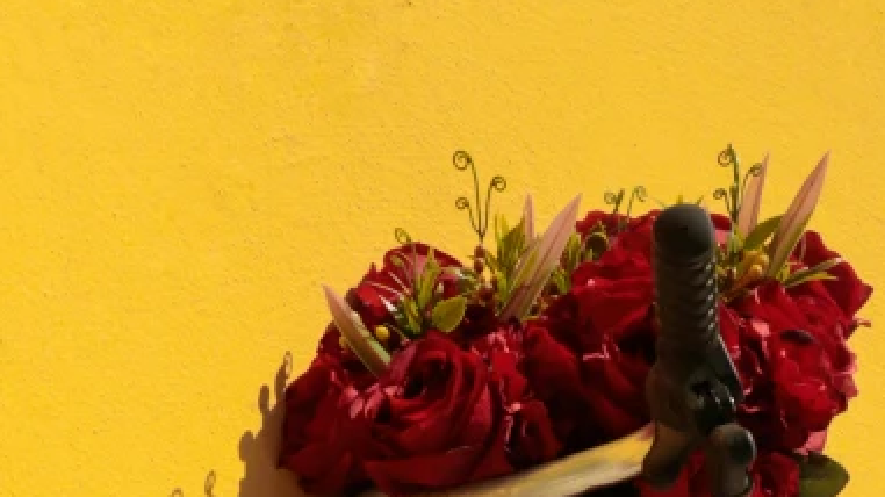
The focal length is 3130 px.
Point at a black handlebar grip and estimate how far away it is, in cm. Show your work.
Location: (686, 289)
Opposite edges: (684, 203), (686, 375)
Span in the image = sqrt((686 - 684)^2 + (375 - 203)^2) = 172 px
Physical span: about 7.8 cm
Distance = focal length * physical span / span in the image = 3130 * 7.8 / 172 = 141.9 cm
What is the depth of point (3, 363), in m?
1.622
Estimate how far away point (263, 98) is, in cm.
178.4
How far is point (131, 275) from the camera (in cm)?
169.2
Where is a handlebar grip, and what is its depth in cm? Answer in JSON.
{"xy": [693, 363], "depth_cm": 145.6}
